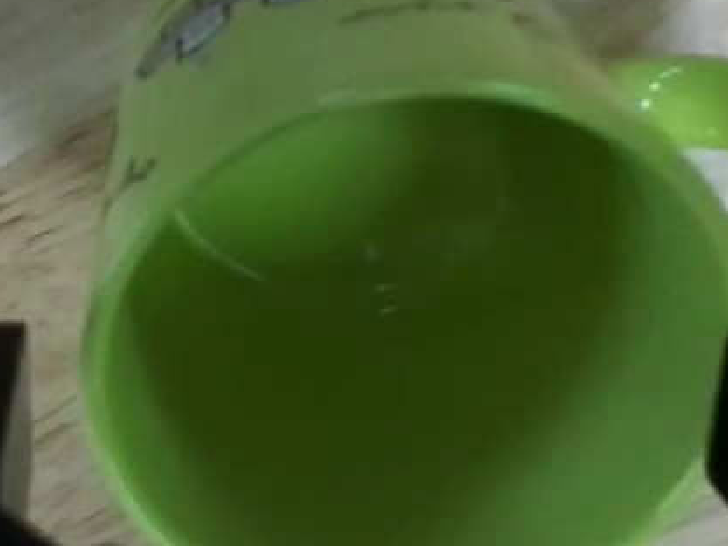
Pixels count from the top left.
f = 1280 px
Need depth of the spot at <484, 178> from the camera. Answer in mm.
Roughly 250 mm from the viewpoint.
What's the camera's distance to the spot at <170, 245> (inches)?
Roughly 9.6 in.
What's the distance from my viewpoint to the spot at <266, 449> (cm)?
Maybe 20.9 cm.
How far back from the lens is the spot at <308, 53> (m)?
It's about 0.160 m away.
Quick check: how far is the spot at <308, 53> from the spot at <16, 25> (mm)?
Straight line: 96 mm.
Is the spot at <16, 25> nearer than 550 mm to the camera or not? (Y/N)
Y
